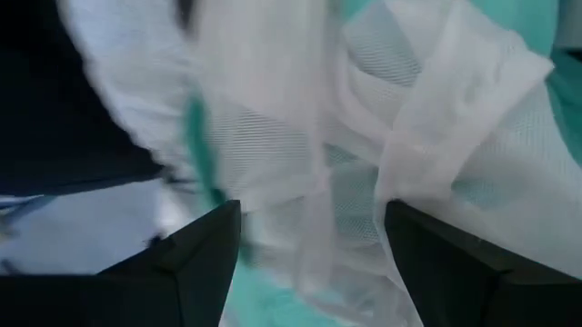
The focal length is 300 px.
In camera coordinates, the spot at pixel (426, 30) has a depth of 0.087 m.
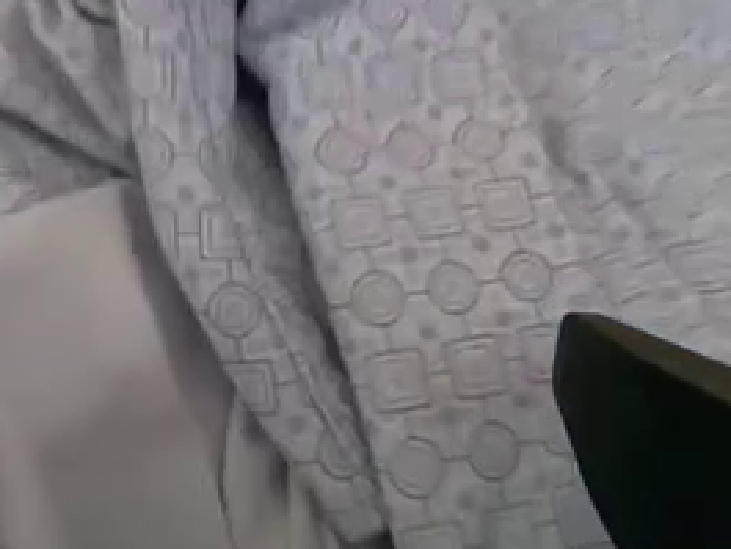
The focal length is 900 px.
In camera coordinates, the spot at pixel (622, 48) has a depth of 0.164 m.
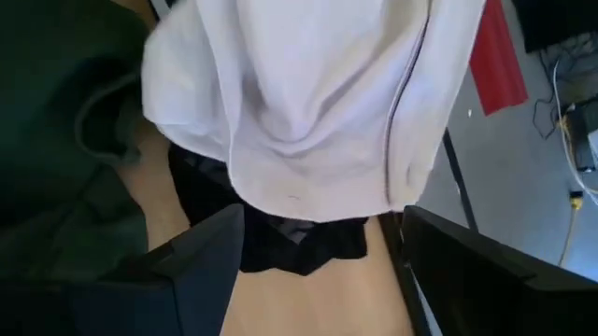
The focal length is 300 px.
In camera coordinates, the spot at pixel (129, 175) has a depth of 0.335 m.
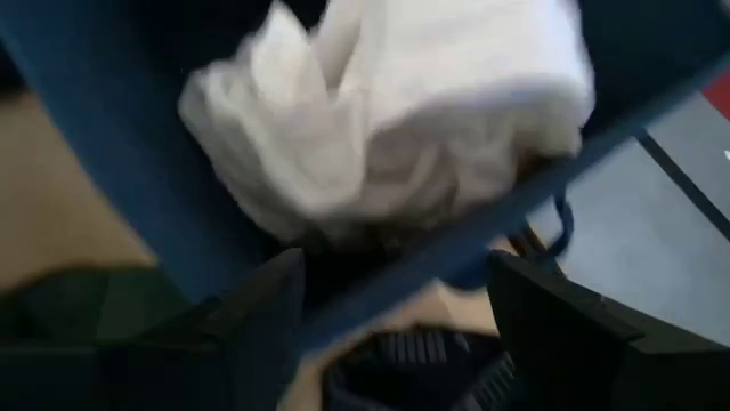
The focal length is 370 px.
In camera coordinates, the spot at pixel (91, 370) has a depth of 0.034 m.
